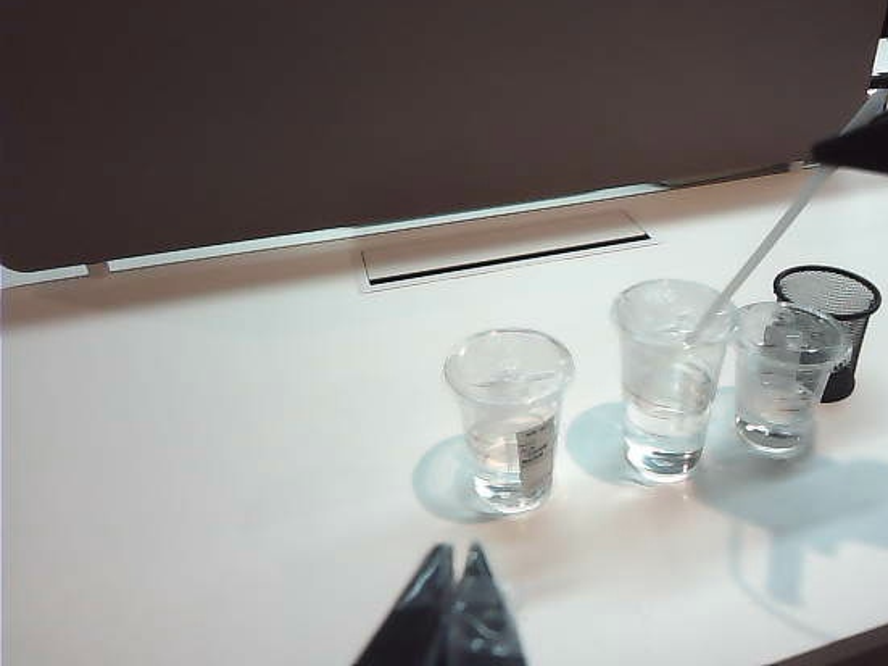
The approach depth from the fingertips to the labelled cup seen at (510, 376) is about 36 centimetres.
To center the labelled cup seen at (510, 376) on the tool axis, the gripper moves 1 centimetre left and 24 centimetres down.
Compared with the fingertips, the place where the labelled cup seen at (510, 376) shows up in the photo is higher.
